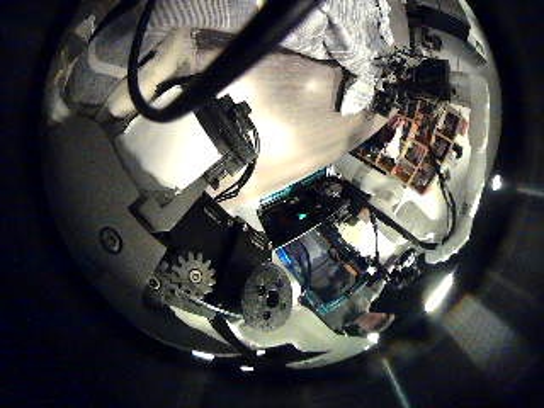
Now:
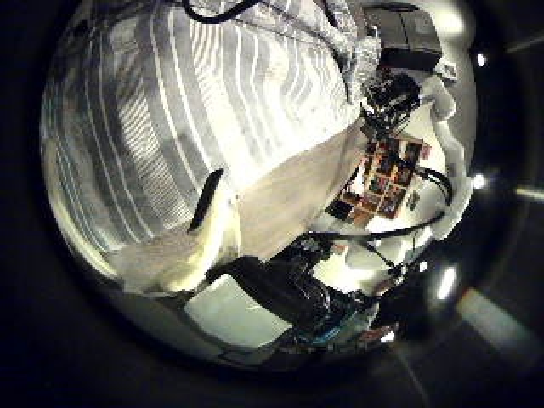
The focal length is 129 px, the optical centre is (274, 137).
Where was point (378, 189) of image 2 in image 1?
[413, 158]
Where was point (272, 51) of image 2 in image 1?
out of view
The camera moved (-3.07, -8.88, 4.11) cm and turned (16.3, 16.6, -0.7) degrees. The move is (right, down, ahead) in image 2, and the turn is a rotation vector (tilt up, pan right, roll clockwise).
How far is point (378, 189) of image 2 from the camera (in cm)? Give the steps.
Same point in image 1: (413, 158)
Lens distortion: too large to triangulate
Estimated depth ~ 185.3 cm
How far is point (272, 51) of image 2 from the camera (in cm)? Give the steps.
Same point in image 1: out of view, so can't triangulate
Estimated depth ~ 10.8 cm
